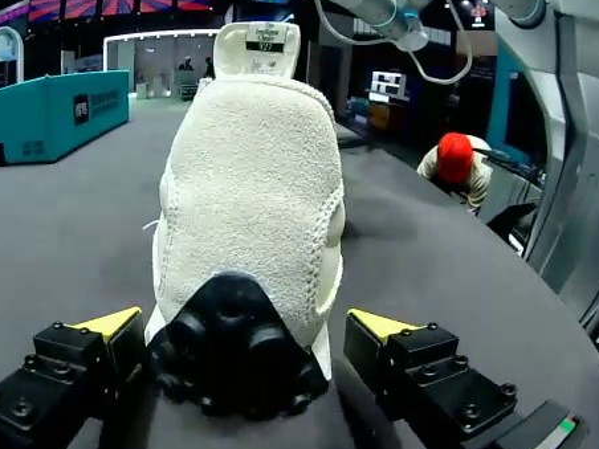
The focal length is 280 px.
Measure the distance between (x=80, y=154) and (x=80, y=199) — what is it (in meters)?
0.19

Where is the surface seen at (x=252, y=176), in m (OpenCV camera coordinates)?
(-0.011, -0.012, 0.067)

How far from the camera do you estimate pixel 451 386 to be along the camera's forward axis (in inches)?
2.15

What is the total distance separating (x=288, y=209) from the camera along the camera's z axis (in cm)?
6.9

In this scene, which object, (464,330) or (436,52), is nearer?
(464,330)

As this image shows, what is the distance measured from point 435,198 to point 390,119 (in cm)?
530.2

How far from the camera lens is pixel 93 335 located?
60 millimetres

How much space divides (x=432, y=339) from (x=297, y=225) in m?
0.05

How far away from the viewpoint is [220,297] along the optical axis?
67 mm

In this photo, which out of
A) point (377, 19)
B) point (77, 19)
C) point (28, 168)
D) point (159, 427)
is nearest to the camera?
point (159, 427)

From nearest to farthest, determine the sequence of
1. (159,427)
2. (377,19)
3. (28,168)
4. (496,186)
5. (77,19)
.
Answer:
(159,427) → (28,168) → (377,19) → (496,186) → (77,19)

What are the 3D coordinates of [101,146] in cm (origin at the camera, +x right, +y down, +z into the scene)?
(-34.5, -13.8, 39.1)

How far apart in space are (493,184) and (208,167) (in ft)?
4.16

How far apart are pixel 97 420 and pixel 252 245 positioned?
0.356 ft

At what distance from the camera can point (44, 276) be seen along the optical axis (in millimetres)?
133

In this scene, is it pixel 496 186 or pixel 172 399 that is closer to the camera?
pixel 172 399

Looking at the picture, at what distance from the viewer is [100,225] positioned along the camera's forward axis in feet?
0.65

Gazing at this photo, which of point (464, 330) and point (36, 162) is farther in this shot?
point (36, 162)

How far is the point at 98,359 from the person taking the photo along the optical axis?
57mm

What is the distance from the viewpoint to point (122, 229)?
200 millimetres

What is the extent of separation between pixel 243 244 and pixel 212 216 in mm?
10

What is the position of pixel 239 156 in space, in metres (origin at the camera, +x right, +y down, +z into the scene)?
(-0.014, -0.016, 0.066)

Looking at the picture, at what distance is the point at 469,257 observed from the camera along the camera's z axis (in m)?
0.24
